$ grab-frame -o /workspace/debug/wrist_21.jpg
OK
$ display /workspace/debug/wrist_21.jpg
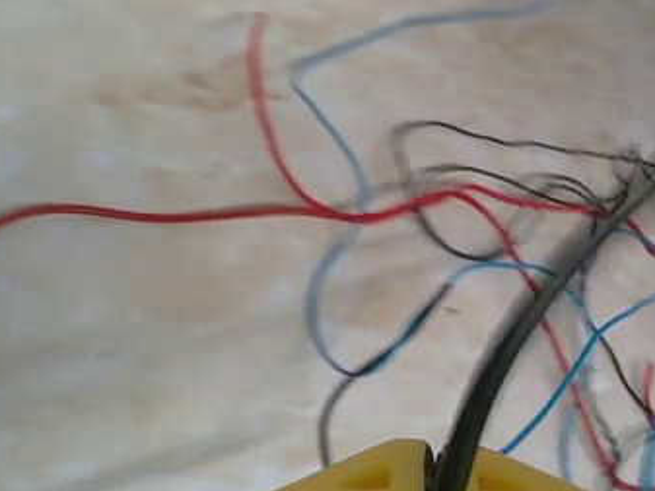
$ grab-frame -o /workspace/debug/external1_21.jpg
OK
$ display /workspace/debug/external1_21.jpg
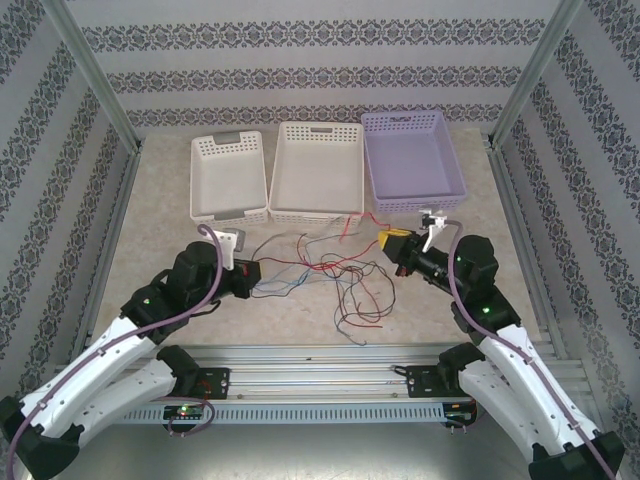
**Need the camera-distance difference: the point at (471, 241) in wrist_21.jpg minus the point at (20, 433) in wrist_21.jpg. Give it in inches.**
3.4 inches more distance.

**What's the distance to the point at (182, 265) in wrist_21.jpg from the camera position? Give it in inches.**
It's 11.9 inches away.

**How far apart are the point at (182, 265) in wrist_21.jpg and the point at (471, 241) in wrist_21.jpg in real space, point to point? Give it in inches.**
Somewhere around 5.2 inches.

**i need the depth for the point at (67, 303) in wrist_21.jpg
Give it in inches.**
That's 11.1 inches.

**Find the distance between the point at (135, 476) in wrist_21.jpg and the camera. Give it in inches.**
The depth is 10.7 inches.

